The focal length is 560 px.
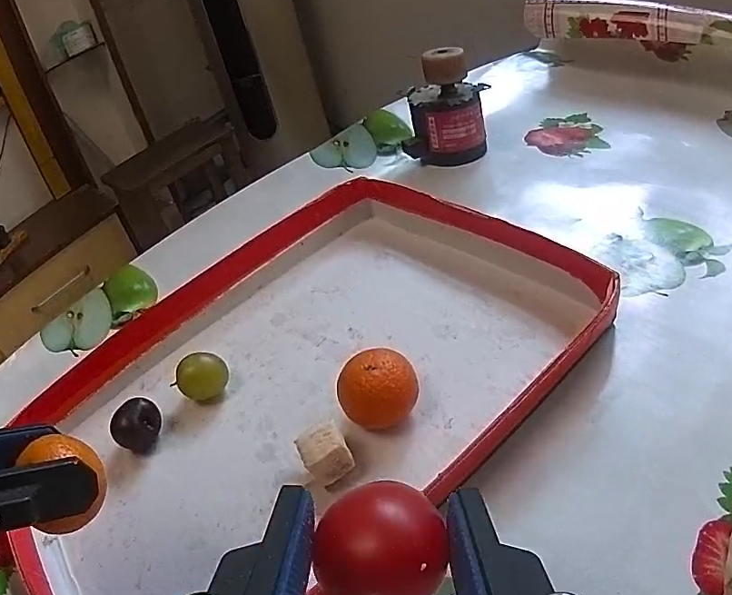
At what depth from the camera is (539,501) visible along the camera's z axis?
0.679ft

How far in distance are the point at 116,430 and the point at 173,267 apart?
0.158 m

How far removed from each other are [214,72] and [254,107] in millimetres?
222

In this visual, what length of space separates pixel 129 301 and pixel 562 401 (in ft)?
0.971

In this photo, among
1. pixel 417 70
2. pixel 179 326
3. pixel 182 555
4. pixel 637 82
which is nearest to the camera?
pixel 182 555

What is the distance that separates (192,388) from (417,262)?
0.154 metres

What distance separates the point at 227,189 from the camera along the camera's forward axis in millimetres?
1883

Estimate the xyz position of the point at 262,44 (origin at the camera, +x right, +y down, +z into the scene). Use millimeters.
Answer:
(-367, -914, 1837)

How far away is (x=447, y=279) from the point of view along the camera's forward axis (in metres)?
0.324

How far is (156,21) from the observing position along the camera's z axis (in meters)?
1.912

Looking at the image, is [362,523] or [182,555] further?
[182,555]

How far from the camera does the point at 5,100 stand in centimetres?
161.0

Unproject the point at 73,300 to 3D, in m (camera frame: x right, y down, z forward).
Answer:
(-0.972, -0.012, 1.681)

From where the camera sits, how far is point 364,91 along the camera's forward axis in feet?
6.918

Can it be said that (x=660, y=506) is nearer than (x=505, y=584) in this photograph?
No

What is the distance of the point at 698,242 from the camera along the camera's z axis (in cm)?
30.5

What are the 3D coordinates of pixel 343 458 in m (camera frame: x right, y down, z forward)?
(-0.009, 0.067, 0.225)

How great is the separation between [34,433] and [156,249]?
0.241 m

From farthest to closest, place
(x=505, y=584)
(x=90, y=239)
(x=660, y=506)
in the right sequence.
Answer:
(x=90, y=239) → (x=660, y=506) → (x=505, y=584)

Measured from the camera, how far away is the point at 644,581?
0.553ft

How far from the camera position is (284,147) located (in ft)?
6.810

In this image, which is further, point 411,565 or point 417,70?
point 417,70

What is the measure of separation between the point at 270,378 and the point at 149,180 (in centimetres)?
136.6
